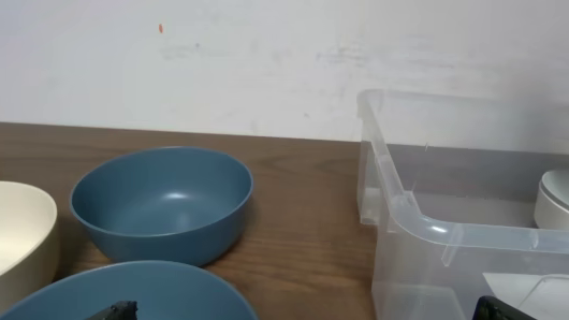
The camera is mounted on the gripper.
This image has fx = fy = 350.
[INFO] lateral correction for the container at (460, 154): 0.20 metres right
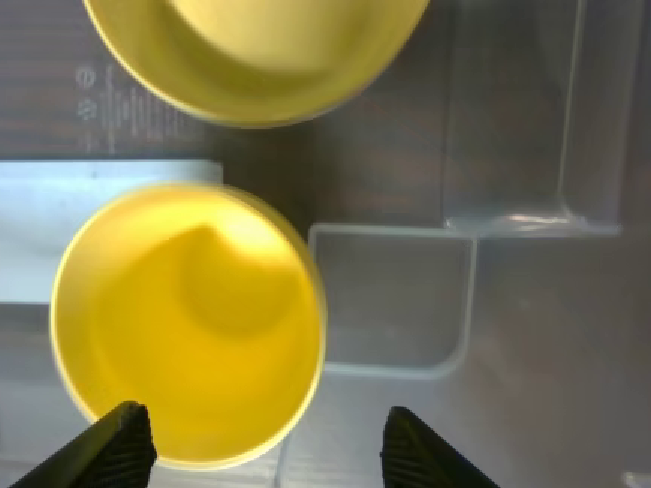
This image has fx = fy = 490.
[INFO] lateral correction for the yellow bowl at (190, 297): 0.03 metres left
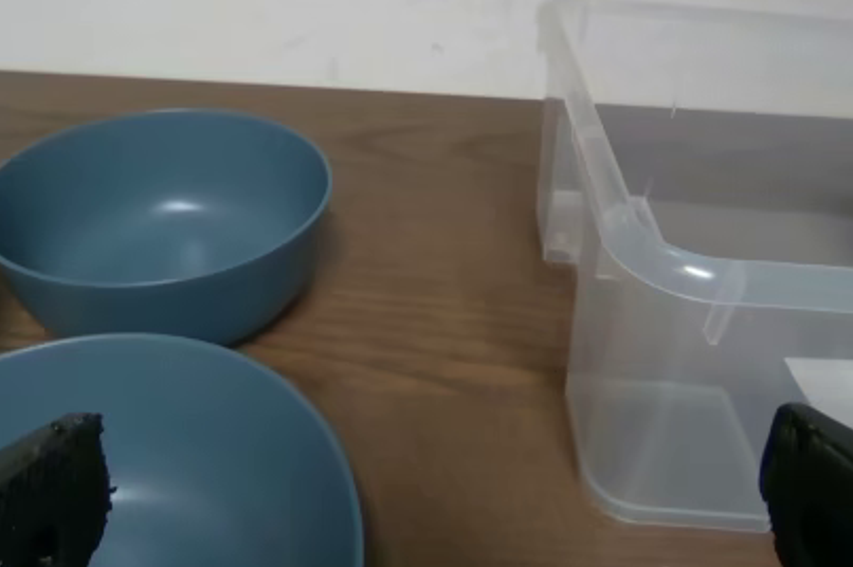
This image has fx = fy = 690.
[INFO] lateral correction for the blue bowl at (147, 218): 0.16 metres left
